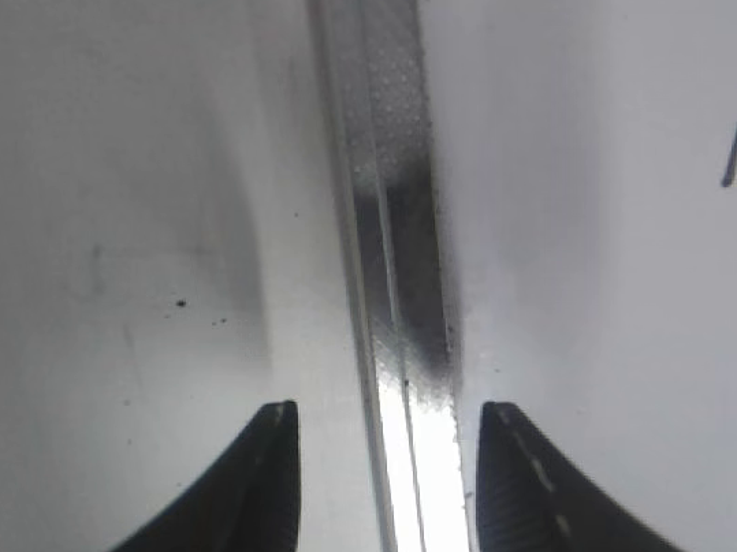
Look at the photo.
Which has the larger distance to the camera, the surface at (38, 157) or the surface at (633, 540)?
The surface at (38, 157)
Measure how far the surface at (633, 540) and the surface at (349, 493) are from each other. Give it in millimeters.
93 mm
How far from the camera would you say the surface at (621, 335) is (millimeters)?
154 mm
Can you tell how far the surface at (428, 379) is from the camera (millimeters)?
151 mm
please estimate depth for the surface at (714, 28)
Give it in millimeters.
138 mm
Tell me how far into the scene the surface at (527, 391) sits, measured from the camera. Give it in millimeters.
155 mm
